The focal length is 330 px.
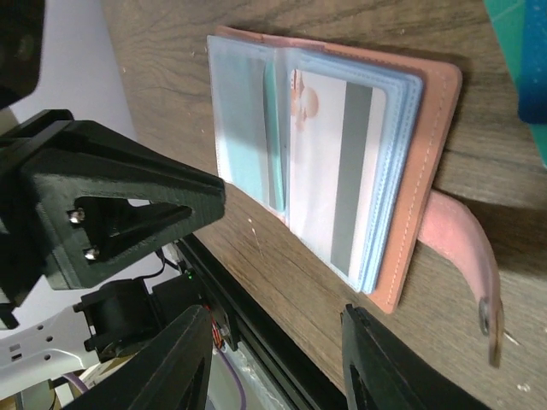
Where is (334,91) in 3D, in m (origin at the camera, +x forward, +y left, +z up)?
(0.128, -0.024, 0.044)

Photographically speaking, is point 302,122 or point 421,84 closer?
point 421,84

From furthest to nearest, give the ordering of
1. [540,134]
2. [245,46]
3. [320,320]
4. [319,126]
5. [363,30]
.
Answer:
[320,320]
[245,46]
[319,126]
[363,30]
[540,134]

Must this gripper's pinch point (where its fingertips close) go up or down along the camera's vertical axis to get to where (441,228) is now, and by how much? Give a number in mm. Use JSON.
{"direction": "up", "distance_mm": 26}

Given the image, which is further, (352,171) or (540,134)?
(352,171)

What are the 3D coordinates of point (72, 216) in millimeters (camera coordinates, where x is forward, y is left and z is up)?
(141, 85, -5)

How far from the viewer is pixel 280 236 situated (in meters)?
0.23

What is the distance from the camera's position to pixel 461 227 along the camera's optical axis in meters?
0.10

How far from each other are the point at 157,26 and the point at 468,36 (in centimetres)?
29.8

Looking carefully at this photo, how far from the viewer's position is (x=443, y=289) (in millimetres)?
125

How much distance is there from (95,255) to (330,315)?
0.441ft

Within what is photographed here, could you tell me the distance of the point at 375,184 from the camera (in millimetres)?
124

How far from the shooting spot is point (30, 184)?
0.13 meters

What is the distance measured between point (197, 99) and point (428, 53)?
213 mm

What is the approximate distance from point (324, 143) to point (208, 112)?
15.4cm

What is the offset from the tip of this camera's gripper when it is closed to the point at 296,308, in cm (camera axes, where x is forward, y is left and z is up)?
(14.7, -1.6, -4.1)

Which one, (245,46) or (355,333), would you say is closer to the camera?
(355,333)

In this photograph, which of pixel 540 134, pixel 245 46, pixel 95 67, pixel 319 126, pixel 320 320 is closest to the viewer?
pixel 540 134

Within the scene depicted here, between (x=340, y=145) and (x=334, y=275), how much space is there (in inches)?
3.20

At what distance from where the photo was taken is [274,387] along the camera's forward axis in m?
0.34

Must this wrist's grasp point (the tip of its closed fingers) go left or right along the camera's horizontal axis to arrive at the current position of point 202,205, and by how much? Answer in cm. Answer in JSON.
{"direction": "left", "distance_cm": 3.4}

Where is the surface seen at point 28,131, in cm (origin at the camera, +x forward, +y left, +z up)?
(15.8, 11.6, 3.5)

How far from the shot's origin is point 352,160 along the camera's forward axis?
13.1 cm

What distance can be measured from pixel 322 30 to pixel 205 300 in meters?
0.38

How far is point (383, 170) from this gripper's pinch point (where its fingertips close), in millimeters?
65

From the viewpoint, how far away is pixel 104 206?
0.17 meters

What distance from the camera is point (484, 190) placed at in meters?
0.10
